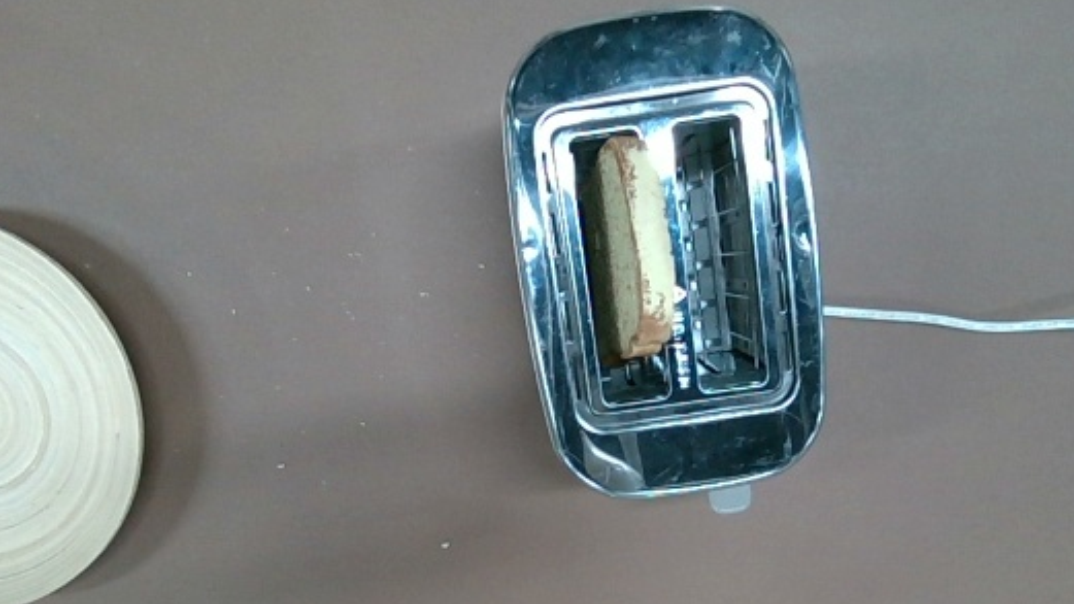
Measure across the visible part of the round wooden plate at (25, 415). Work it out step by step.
Physical span ≈ 27.8 cm
Edges: (25, 244), (25, 602)
Span in the image = 602 − 244 = 358 px
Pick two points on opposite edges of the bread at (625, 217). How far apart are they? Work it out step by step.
Physical span ≈ 10.7 cm
Edges: (616, 136), (641, 355)
Span in the image = √((641 − 616)² + (355 − 136)²) = 220 px
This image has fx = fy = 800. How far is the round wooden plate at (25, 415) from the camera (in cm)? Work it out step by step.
Distance = focal length × physical span / span in the image = 800 × 27.8 / 358 = 62.1 cm
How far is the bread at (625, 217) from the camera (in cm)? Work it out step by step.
Distance = focal length × physical span / span in the image = 800 × 10.7 / 220 = 38.9 cm
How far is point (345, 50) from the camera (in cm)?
56.2
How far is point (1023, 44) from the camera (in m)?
0.556
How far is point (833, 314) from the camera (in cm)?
59.0
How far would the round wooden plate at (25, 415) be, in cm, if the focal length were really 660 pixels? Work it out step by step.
Distance = focal length × physical span / span in the image = 660 × 27.8 / 358 = 51.3 cm
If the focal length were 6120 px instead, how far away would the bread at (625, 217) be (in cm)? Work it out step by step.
Distance = focal length × physical span / span in the image = 6120 × 10.7 / 220 = 297.7 cm
